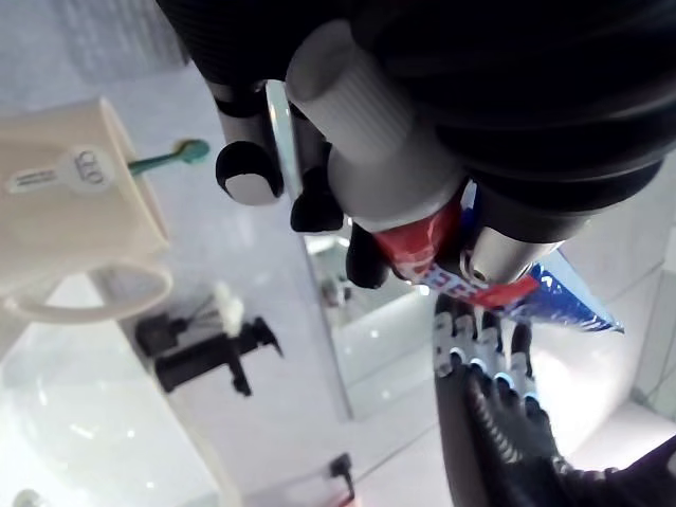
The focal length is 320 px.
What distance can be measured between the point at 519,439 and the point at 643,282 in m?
1.57

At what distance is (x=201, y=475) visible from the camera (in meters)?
0.52

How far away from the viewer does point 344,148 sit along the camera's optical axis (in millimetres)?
74

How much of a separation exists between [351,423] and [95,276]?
616mm

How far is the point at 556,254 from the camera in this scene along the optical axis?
128 millimetres

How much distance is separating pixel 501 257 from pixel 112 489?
0.55 metres

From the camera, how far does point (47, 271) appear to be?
0.14m

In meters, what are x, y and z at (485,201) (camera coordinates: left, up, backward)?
(-0.034, 0.012, -0.073)

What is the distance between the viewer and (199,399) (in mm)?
557

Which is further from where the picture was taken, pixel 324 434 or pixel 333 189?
pixel 324 434

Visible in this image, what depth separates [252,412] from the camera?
0.61 meters

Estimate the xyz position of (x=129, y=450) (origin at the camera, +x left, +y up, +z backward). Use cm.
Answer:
(26.7, -25.2, -40.6)

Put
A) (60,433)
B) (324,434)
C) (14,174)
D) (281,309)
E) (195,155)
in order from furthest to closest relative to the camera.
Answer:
(324,434) > (281,309) > (60,433) > (195,155) > (14,174)

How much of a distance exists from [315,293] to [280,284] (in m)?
0.07

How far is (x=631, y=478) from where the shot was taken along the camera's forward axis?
111mm

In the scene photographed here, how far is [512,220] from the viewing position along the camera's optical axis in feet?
0.23

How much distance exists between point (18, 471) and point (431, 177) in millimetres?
486

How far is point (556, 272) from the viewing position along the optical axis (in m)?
0.13

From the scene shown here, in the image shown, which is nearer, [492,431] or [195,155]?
[492,431]

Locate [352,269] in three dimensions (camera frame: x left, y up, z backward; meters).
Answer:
(-0.006, -0.006, -0.123)

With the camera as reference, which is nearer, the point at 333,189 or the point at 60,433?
the point at 333,189

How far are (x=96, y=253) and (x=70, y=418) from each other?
34.7cm

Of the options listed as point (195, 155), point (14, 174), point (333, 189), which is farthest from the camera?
point (195, 155)
